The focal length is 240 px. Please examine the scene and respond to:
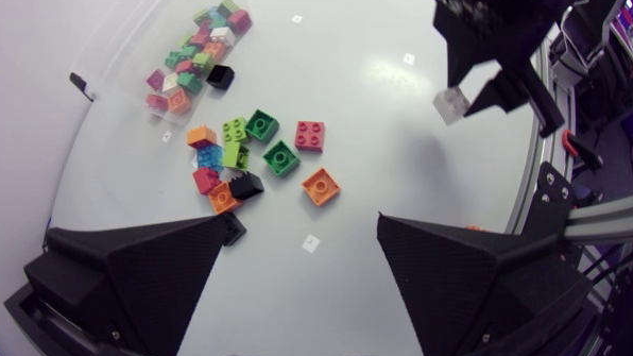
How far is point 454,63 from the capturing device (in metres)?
0.184

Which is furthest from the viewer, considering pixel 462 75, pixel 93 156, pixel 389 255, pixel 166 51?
pixel 93 156

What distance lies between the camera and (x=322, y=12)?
335mm

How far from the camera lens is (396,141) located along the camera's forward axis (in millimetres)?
281

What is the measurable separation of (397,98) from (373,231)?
17.0 cm

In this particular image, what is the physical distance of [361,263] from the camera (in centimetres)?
26.3

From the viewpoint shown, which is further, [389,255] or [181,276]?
[389,255]

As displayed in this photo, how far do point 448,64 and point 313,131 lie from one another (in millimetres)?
170

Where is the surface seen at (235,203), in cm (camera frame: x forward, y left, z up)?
(27.4, 9.6, -3.1)

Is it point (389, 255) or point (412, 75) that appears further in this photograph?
point (412, 75)

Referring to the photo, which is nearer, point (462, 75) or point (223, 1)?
point (462, 75)

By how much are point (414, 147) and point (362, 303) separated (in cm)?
19.7

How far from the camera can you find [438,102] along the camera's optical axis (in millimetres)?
220

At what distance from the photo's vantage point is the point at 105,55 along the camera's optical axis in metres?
0.241

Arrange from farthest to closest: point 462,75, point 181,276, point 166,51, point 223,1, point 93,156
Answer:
point 93,156 → point 223,1 → point 166,51 → point 462,75 → point 181,276

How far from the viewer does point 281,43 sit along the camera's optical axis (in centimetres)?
33.3

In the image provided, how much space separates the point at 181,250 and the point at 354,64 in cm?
31.8

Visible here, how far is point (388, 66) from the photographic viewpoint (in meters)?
0.300

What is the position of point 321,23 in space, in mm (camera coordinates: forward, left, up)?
(329, -11, 246)

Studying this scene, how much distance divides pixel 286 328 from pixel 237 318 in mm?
67

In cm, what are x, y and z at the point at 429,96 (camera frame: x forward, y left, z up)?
(28.4, -15.3, 10.6)

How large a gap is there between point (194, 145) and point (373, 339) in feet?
1.125

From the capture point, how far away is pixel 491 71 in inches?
10.80
